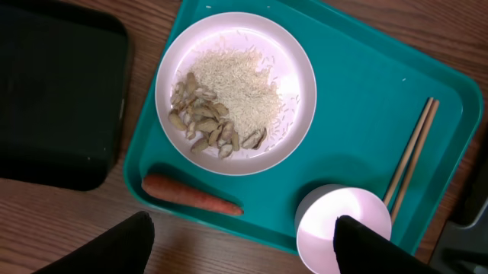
### Up or down relative to the camera picture to get the arm pointing at the round white plate seen at <239, 30>? Answer in a sentence.
Head up to aim at the round white plate seen at <239, 30>.

### How far does the arm still need to advance before the fingertips are even with the carrot seen at <163, 187>? I need it in m. Round it. Tell me briefly.
Still 0.16 metres.

### how far left-right is the carrot seen at <163, 187> relative to the hand
I need it in m. Round it. Tell me briefly.
Should be 0.09 metres left.

